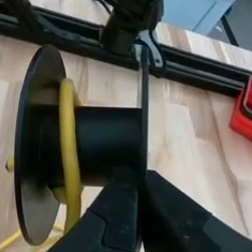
* **distance from camera to the small black spool @ (81, 137):** 11.5 centimetres
* **range the small black spool @ (81, 137) to point (1, 149):** 31.6 centimetres
* **how much farther point (238, 1) is than point (1, 149):** 277.1 centimetres
